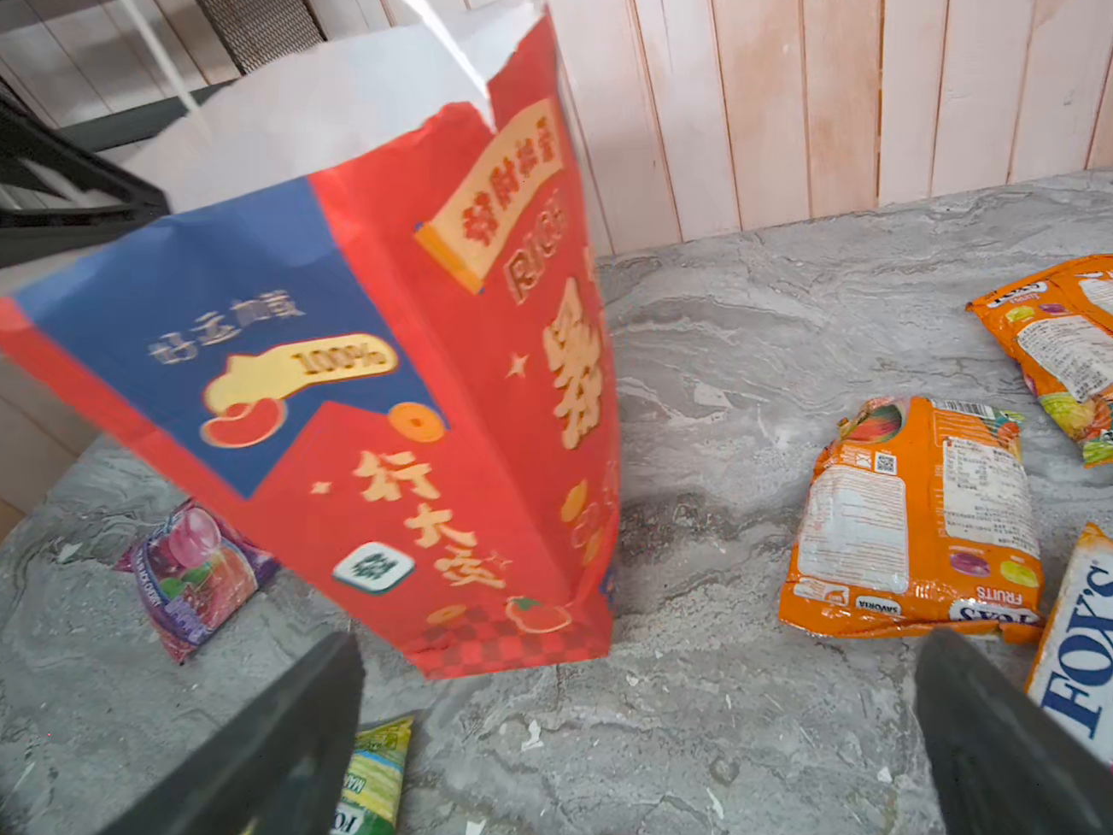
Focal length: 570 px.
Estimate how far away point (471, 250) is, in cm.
18.0
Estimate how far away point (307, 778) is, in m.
0.077
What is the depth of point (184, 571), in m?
0.424
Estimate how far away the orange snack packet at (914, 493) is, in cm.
31.9
